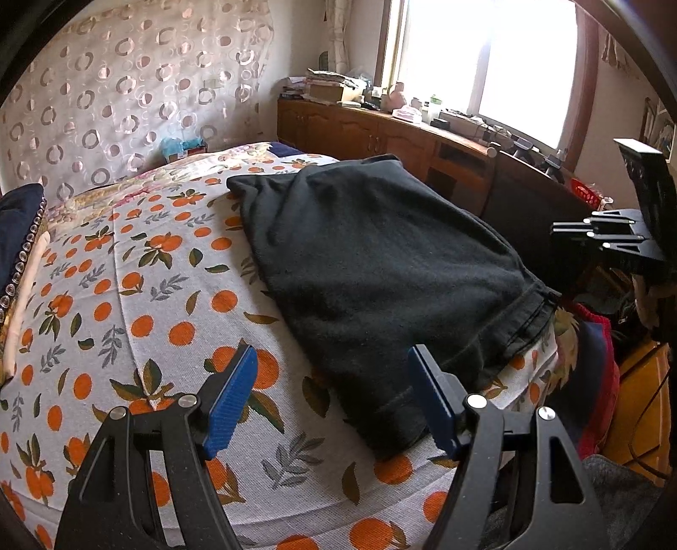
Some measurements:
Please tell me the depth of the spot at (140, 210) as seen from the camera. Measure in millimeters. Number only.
270
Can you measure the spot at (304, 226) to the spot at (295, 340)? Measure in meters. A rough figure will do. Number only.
0.11
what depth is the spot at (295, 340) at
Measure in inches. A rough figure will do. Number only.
7
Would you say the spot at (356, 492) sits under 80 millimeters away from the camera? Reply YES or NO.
NO
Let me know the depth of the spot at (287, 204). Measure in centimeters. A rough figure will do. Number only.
26
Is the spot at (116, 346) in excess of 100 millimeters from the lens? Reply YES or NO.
YES
